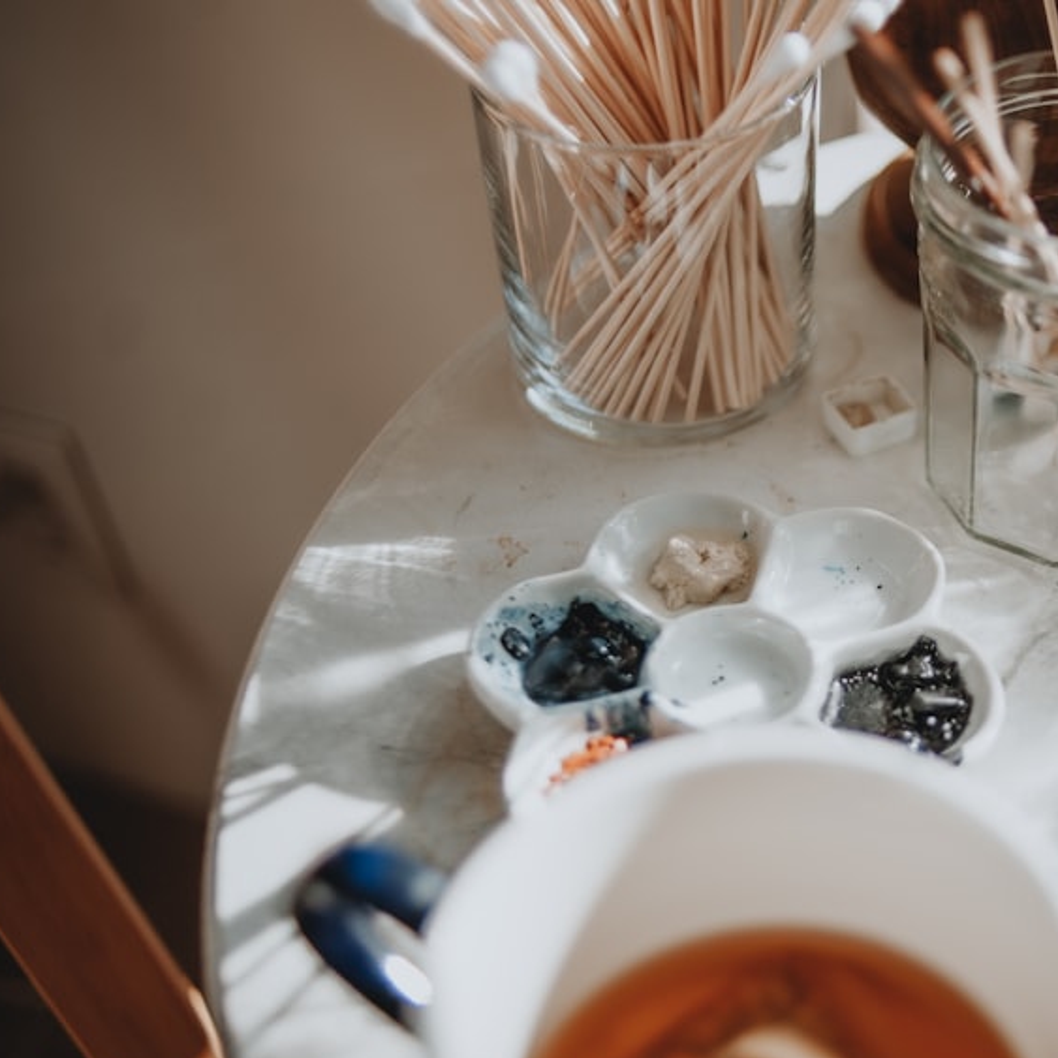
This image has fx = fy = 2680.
Looking through the camera, the black paint in palette at <904, 700> is about 0.585 meters away.
Relative to the camera, the flower-shaped ceramic palette at <731, 634> sits at a depth of 0.601 meters.
The picture puts the point at <671, 692> at a depth of 0.587 meters.
From where the picture was taken, the point at <267, 899> is about 0.559 meters away.
Measured from the camera, the point at <746, 923> is 0.509 meters away.
From the lens, the point at <735, 980> is about 0.504 meters away.
